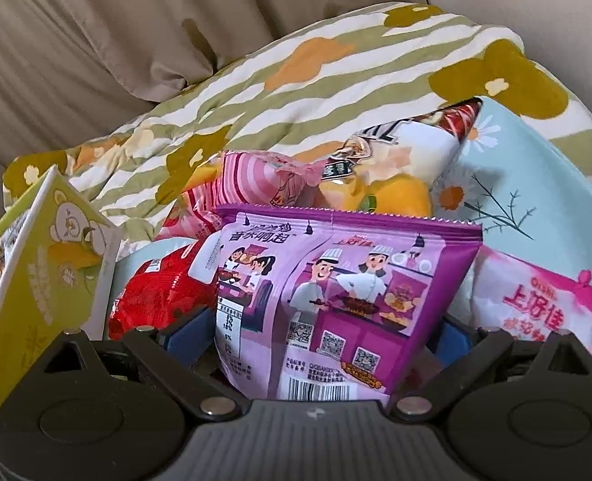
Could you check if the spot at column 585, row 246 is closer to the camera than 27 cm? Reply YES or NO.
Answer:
YES
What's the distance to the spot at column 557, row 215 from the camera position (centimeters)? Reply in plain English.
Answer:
From where the picture was taken, the spot at column 557, row 215 is about 16.4 cm away.
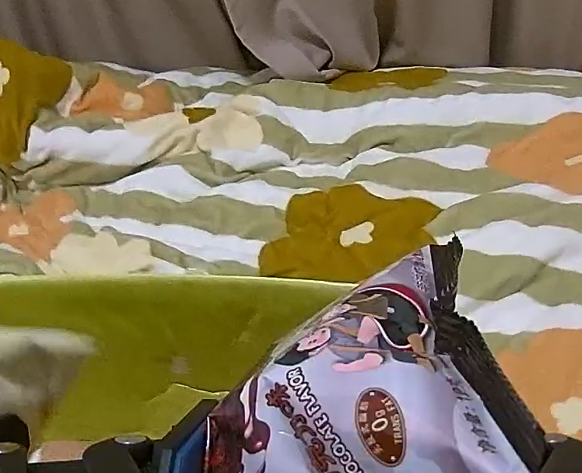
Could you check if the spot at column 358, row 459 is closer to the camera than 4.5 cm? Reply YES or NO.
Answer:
NO
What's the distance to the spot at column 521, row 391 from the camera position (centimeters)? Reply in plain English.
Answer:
From where the picture was taken, the spot at column 521, row 391 is about 55.2 cm away.
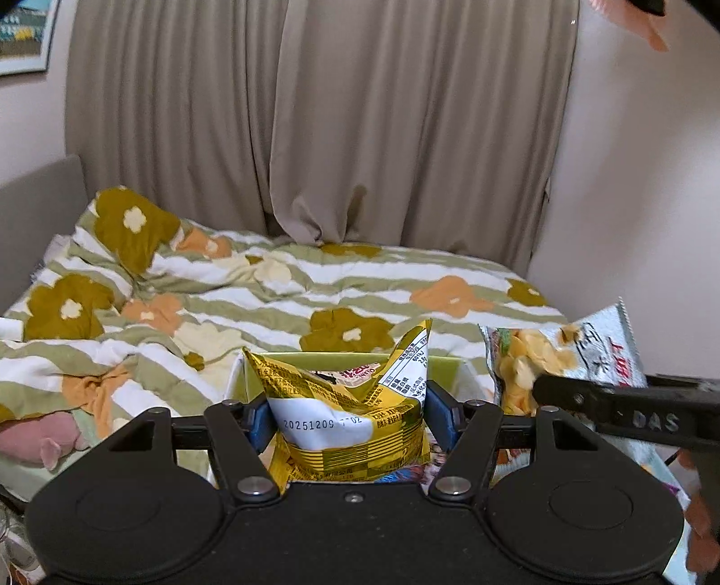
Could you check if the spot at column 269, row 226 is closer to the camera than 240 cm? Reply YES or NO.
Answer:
YES
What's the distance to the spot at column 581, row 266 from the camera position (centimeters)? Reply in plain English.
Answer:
From where the picture was taken, the spot at column 581, row 266 is about 112.9 cm away.
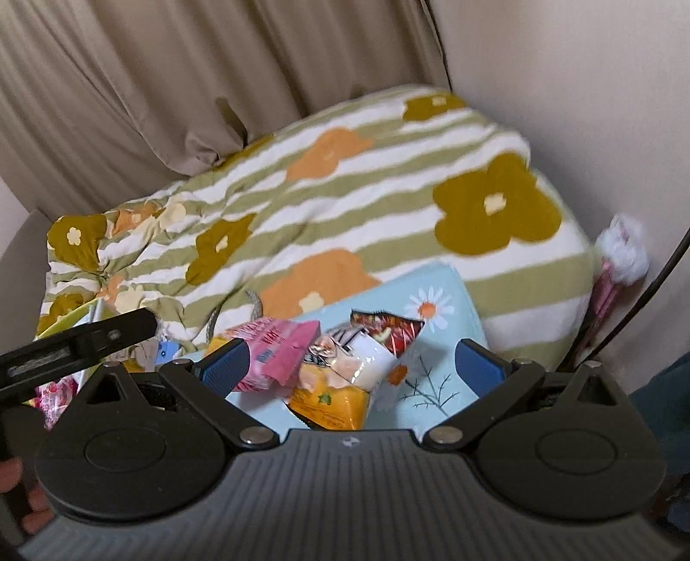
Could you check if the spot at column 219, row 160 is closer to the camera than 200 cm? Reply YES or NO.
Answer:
YES
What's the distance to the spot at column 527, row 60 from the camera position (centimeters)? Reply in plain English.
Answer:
From where the picture was taken, the spot at column 527, row 60 is about 61.9 cm away.
